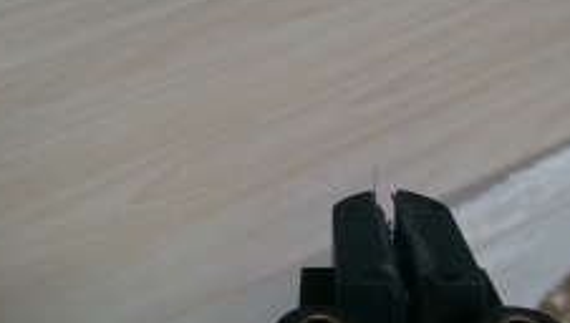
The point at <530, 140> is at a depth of 9.0 inches.
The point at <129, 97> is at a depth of 9.6 inches.
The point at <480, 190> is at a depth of 8.4 inches.
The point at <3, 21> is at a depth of 10.8 inches.
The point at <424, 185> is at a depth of 8.5 inches.
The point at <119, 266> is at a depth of 7.7 inches.
